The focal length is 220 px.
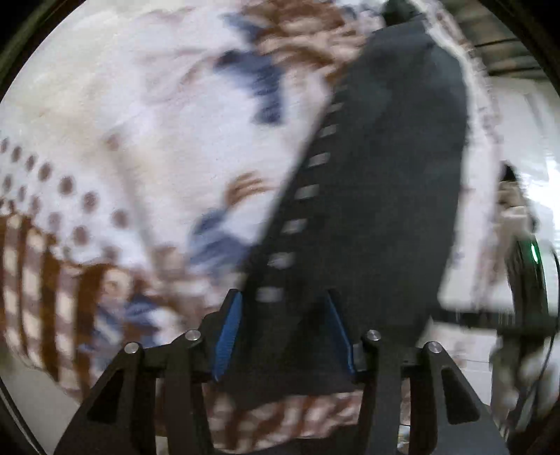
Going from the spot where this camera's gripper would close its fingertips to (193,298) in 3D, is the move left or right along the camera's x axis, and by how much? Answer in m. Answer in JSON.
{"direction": "left", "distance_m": 0.040}

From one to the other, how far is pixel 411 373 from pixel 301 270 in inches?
2.83

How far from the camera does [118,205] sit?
7.0 cm

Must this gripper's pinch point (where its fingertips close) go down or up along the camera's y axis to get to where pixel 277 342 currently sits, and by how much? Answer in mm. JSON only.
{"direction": "down", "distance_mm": 20}

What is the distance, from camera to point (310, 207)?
0.106 meters

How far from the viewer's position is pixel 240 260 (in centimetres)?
9.6

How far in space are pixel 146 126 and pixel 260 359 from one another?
0.126 metres

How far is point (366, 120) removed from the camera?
116 millimetres

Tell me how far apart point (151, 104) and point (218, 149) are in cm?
4.1

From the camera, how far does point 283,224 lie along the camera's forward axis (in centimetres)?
10.2

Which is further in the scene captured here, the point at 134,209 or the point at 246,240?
the point at 246,240

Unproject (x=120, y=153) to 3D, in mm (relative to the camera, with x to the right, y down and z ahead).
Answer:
(-69, -36, 67)

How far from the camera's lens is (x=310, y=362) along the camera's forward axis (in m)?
0.109

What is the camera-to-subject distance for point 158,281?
0.080 m

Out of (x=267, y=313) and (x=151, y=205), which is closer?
(x=151, y=205)

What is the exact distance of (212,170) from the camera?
0.283 feet

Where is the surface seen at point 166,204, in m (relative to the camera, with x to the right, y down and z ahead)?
(-0.049, -0.014, 0.079)

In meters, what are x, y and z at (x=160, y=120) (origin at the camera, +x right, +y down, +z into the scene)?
(-0.054, -0.051, 0.073)

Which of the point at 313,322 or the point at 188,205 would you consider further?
the point at 313,322

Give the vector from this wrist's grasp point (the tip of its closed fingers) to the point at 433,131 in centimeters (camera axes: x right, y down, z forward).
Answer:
(13.8, -13.1, 1.2)

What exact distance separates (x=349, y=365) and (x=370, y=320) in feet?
0.216

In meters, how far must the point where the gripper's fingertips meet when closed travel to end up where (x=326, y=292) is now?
0.032

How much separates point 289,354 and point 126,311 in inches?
3.39

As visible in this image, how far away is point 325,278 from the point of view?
110 mm
